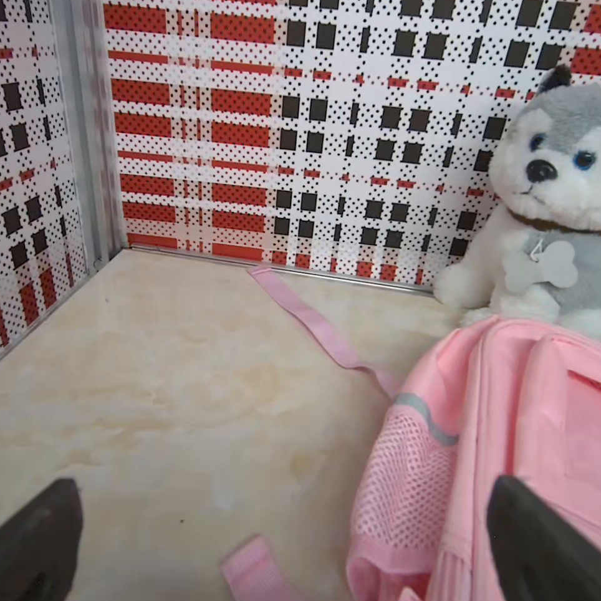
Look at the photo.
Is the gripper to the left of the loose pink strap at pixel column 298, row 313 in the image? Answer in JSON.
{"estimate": true}
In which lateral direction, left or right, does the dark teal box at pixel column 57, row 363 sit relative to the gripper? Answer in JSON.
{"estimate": null}
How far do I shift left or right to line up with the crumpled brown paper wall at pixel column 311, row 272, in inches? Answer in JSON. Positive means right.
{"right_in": null}
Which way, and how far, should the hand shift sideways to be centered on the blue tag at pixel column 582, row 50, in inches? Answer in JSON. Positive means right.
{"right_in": null}
